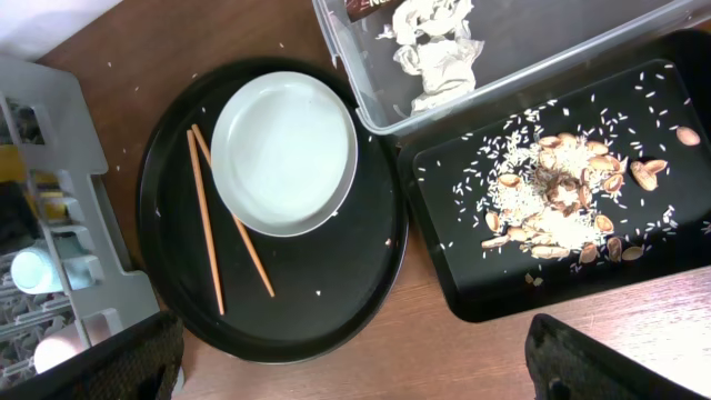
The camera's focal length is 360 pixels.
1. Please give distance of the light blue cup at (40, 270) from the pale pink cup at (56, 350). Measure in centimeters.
9.5cm.
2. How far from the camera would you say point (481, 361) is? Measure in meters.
0.379m.
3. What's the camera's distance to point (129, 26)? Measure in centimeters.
50.9cm.
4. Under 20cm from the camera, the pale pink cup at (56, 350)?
No.
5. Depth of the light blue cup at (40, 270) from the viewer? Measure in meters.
0.420m.
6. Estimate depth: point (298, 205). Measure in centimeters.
43.1cm.
